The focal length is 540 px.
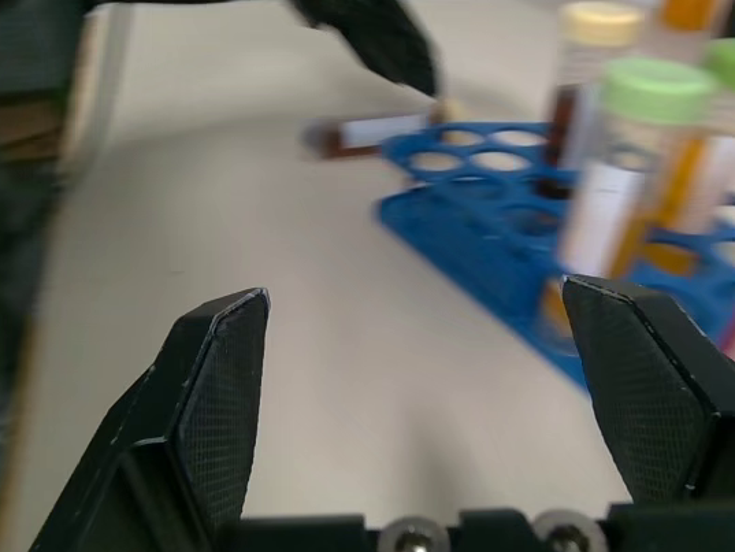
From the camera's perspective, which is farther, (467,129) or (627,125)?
(467,129)

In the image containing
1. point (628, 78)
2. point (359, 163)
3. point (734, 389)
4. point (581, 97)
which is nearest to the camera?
point (734, 389)

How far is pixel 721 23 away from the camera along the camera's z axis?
2.194 feet

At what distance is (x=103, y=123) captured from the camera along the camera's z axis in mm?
401

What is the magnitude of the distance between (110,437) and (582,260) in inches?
7.33

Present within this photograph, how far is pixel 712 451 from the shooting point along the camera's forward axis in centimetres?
6.3

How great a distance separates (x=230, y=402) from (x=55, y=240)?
263 mm

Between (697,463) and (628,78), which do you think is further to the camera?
(628,78)

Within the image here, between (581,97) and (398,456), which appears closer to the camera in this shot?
(398,456)

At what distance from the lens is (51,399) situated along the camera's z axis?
212 millimetres

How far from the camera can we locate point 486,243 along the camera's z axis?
24.8 centimetres

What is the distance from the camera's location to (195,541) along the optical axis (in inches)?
2.64

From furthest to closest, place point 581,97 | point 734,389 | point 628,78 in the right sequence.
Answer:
point 581,97
point 628,78
point 734,389

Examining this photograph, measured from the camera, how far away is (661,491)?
0.070 meters

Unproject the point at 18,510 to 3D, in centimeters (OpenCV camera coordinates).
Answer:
(-11.7, 7.9, 17.9)

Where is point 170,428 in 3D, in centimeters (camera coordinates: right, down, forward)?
(-2.2, 1.7, 6.1)

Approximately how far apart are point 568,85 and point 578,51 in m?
0.016

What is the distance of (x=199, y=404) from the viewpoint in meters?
0.067

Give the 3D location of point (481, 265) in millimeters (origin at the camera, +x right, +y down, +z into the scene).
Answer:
(54, -5, 257)

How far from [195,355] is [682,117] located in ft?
0.561

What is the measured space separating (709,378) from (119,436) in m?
0.070

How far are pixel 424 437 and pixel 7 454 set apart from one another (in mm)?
156

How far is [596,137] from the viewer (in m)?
0.190
